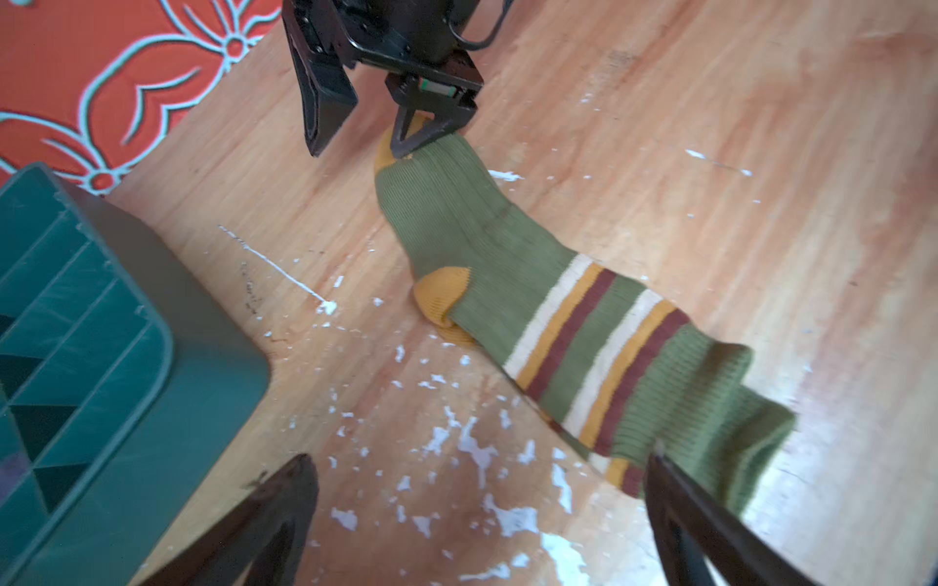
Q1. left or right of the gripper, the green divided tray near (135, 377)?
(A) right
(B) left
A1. B

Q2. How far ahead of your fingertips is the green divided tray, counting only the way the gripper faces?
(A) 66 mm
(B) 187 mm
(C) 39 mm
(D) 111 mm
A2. D

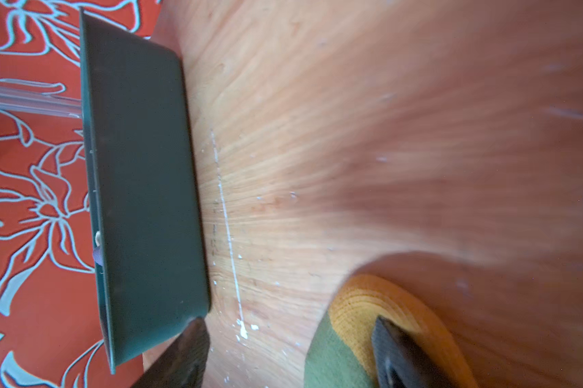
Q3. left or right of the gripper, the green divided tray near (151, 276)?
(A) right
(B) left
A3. B

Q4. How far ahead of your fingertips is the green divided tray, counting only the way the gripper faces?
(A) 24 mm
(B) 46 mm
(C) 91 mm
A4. C

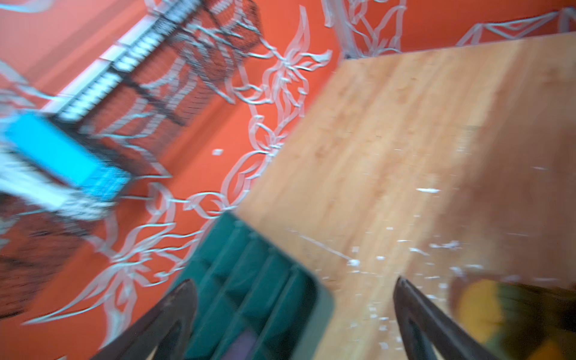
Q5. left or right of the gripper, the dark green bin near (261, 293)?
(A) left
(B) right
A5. A

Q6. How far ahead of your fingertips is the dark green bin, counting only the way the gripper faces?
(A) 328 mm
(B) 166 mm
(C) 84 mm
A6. B

